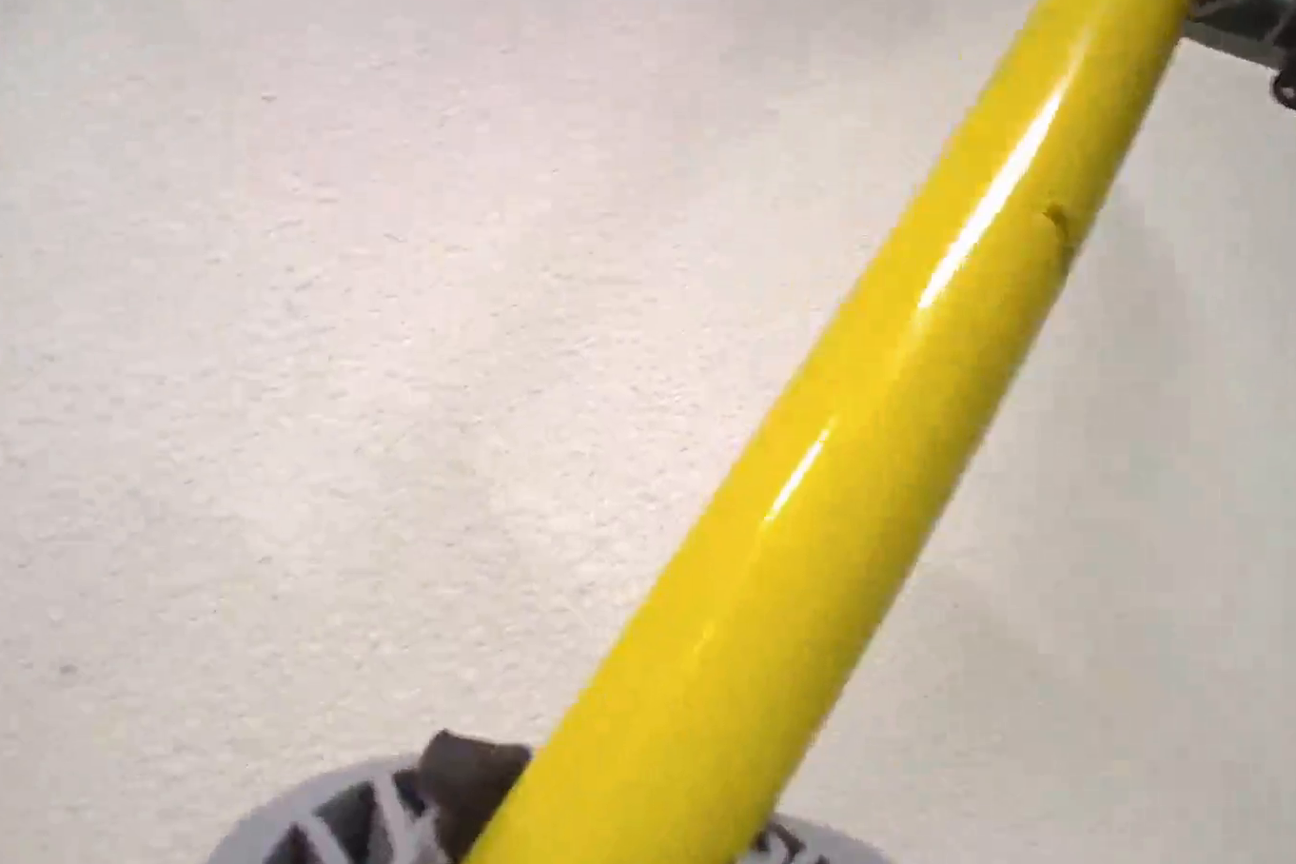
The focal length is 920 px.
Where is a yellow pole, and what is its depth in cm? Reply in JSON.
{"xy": [655, 779], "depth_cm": 9.8}
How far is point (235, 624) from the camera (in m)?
0.319
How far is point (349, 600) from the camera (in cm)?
33.5
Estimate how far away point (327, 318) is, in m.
0.356
